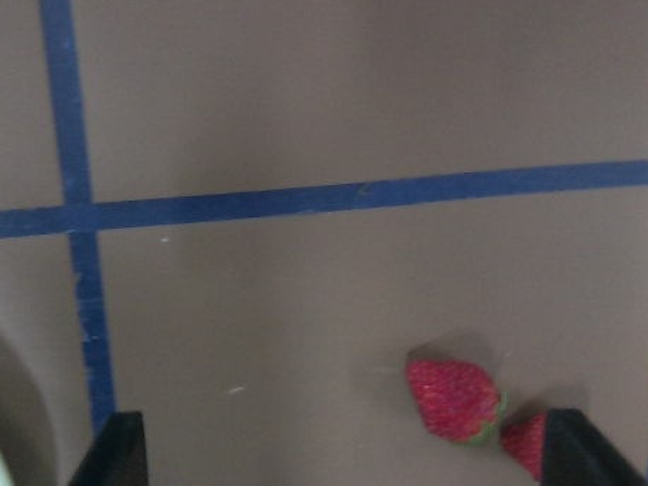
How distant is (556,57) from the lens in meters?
0.24

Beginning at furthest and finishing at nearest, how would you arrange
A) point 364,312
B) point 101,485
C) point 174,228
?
point 364,312 → point 174,228 → point 101,485

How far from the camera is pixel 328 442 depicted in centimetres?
26.7

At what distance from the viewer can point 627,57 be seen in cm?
24.3

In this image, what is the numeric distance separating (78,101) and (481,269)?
0.16 meters

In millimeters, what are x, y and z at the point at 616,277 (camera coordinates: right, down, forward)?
(116, 14, 269)

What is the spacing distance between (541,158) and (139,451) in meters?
0.18

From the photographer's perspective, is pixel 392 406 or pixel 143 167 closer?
pixel 143 167

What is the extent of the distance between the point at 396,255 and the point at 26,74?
0.14m

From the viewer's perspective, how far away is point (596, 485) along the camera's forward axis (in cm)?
11.8

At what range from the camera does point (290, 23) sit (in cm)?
21.8

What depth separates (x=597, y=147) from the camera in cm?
25.1

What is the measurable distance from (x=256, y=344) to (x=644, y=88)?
6.70 inches

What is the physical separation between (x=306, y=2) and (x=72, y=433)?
0.578 feet

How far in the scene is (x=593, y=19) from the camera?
0.24 metres

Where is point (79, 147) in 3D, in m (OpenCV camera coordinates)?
(-0.080, -0.032, 0.216)

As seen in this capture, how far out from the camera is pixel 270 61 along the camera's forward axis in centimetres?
22.0

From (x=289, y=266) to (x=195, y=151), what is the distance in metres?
0.05

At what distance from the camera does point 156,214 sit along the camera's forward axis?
227 mm

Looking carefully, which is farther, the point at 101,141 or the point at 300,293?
the point at 300,293

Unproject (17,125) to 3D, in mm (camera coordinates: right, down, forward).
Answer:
(-99, -38, 211)

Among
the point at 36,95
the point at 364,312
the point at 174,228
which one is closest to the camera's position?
the point at 36,95
